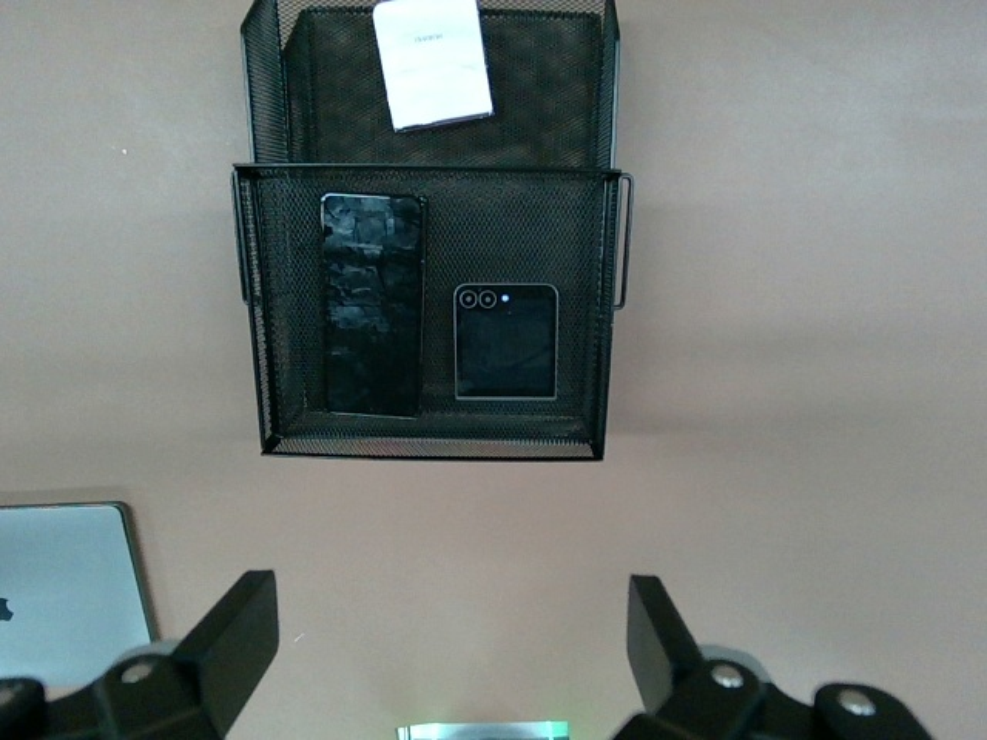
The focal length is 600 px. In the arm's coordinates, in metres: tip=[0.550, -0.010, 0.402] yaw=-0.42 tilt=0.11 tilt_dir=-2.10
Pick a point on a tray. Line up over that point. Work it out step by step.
Tray: at (434, 446)
Going straight down, the gripper lands at: (483, 370)
Gap right in the picture ≈ -0.036 m
Gap up in the picture ≈ -0.056 m
Picture right, in the arm's axes = (cos(yaw), sin(yaw)) = (cos(-0.42), sin(-0.42)) = (0.913, -0.408)
Picture up, in the arm's axes = (-sin(yaw), cos(yaw)) = (0.408, 0.913)
Move = gap right · picture right + gap up · picture up = -0.036 · (0.913, -0.408) + (-0.056) · (0.408, 0.913) = (-0.056, -0.036) m
Target = tip + move = (0.550, -0.010) + (-0.056, -0.036) = (0.494, -0.046) m
Length of the move = √((-0.056)² + (-0.036)²) = 0.067 m
Lined up to begin with (within 0.02 m)? 0.067 ≥ 0.02, so no
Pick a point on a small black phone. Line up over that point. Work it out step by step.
Small black phone: at (505, 343)
Going straight down, the gripper lands at: (483, 370)
Gap right in the picture ≈ 0.015 m
Gap up in the picture ≈ 0.020 m
Picture right, in the arm's axes = (cos(yaw), sin(yaw)) = (cos(-0.42), sin(-0.42)) = (0.913, -0.408)
Picture up, in the arm's axes = (-sin(yaw), cos(yaw)) = (0.408, 0.913)
Move = gap right · picture right + gap up · picture up = 0.015 · (0.913, -0.408) + 0.020 · (0.408, 0.913) = (0.022, 0.012) m
Target = tip + move = (0.550, -0.010) + (0.022, 0.012) = (0.572, 0.002) m
Length of the move = √(0.022² + 0.012²) = 0.025 m
Lined up to begin with (within 0.02 m)? 0.025 ≥ 0.02, so no
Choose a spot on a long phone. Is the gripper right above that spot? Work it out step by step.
Long phone: at (372, 302)
Going straight down, the gripper lands at: (483, 370)
Gap right in the picture ≈ -0.076 m
Gap up in the picture ≈ 0.049 m
Picture right, in the arm's axes = (cos(yaw), sin(yaw)) = (cos(-0.42), sin(-0.42)) = (0.913, -0.408)
Picture up, in the arm's axes = (-sin(yaw), cos(yaw)) = (0.408, 0.913)
Move = gap right · picture right + gap up · picture up = -0.076 · (0.913, -0.408) + 0.049 · (0.408, 0.913) = (-0.049, 0.076) m
Target = tip + move = (0.550, -0.010) + (-0.049, 0.076) = (0.501, 0.066) m
Length of the move = √((-0.049)² + 0.076²) = 0.090 m
Lined up (within 0.02 m)? 0.090 ≥ 0.02, so no
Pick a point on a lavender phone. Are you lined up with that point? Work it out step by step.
Lavender phone: at (434, 63)
Going straight down, the gripper lands at: (483, 370)
Gap right in the picture ≈ -0.034 m
Gap up in the picture ≈ 0.215 m
Picture right, in the arm's axes = (cos(yaw), sin(yaw)) = (cos(-0.42), sin(-0.42)) = (0.913, -0.408)
Picture up, in the arm's axes = (-sin(yaw), cos(yaw)) = (0.408, 0.913)
Move = gap right · picture right + gap up · picture up = -0.034 · (0.913, -0.408) + 0.215 · (0.408, 0.913) = (0.057, 0.210) m
Target = tip + move = (0.550, -0.010) + (0.057, 0.210) = (0.607, 0.200) m
Length of the move = √(0.057² + 0.210²) = 0.218 m
Lined up (within 0.02 m)? 0.218 ≥ 0.02, so no
